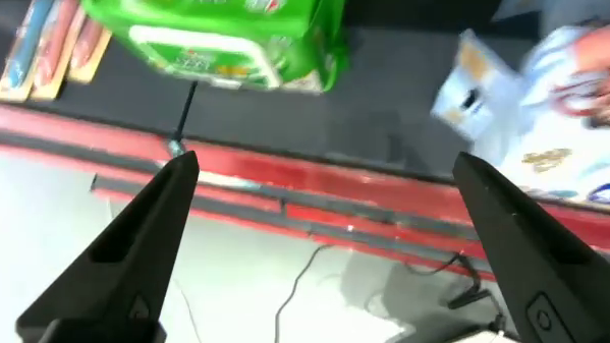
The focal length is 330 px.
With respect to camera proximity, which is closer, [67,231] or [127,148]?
[127,148]

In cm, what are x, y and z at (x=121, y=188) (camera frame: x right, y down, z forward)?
(-60.6, 5.8, 109.9)

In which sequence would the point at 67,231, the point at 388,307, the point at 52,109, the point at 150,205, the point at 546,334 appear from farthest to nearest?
1. the point at 67,231
2. the point at 388,307
3. the point at 52,109
4. the point at 150,205
5. the point at 546,334

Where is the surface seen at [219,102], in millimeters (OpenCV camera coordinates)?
(-83, -67, 325)

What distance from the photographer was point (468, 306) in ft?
3.37

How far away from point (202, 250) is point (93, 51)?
3.217ft

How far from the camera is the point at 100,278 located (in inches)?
2.88

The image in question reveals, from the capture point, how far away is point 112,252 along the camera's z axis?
84 millimetres

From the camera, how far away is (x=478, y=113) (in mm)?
228

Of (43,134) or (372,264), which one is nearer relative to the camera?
(43,134)

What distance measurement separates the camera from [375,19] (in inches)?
12.54

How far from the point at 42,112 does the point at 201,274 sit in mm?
975

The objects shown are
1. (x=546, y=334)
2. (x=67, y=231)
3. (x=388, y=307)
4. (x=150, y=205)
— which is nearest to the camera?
(x=546, y=334)

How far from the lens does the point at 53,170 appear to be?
1.31 meters

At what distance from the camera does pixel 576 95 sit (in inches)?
6.51

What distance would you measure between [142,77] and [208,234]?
3.161 ft

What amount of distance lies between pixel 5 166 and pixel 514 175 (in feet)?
5.83

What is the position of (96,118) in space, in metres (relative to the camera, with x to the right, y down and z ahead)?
(-0.217, -0.055, 0.346)

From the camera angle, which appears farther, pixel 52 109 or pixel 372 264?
pixel 372 264

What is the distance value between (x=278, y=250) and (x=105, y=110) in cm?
90.2

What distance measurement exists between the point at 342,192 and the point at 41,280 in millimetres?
1439

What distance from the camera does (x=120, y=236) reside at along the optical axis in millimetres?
87

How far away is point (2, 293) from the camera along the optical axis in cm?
126.5
